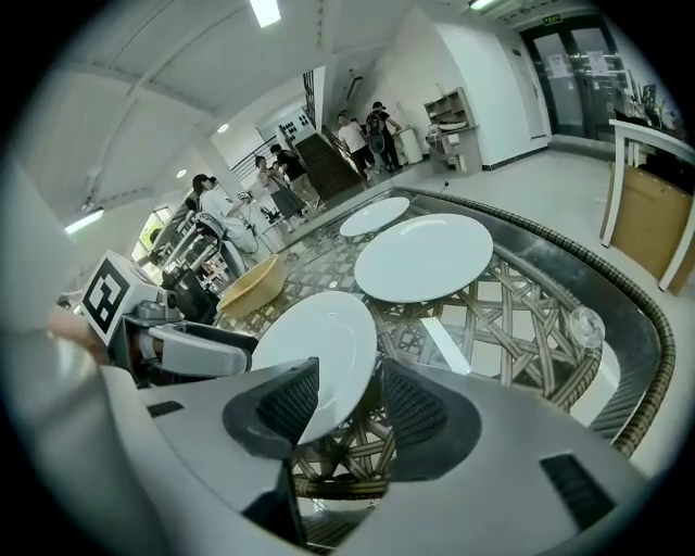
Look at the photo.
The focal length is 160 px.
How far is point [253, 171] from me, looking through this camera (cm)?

578 cm

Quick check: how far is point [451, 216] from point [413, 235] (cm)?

6 cm

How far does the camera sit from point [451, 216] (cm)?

19 cm

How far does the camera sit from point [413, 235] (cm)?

21 cm

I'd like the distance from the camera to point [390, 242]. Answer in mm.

223 mm

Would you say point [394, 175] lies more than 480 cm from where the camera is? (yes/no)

no

